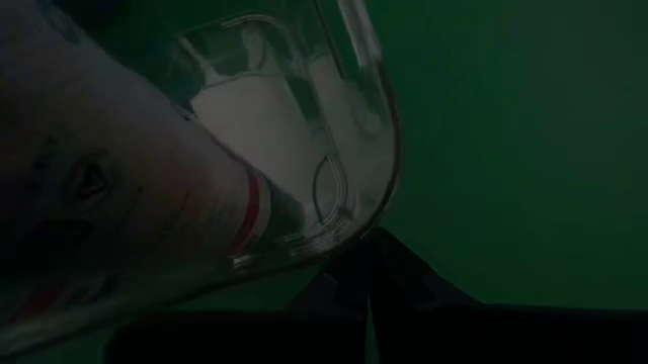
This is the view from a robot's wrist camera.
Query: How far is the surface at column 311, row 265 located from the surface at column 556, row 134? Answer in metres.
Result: The distance is about 0.158 meters.
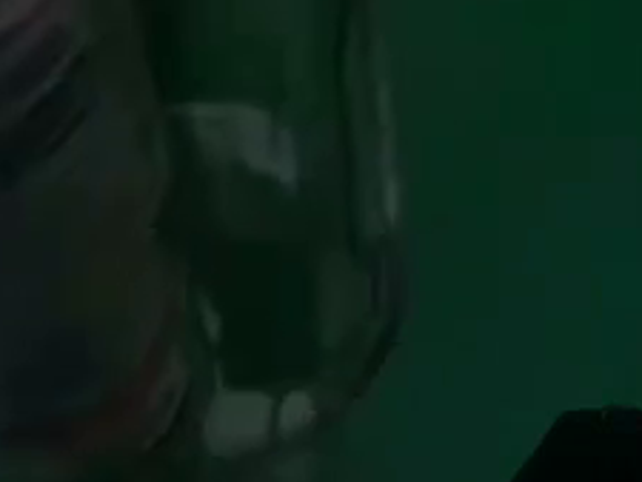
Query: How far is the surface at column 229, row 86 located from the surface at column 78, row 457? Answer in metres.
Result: The distance is about 0.138 meters.
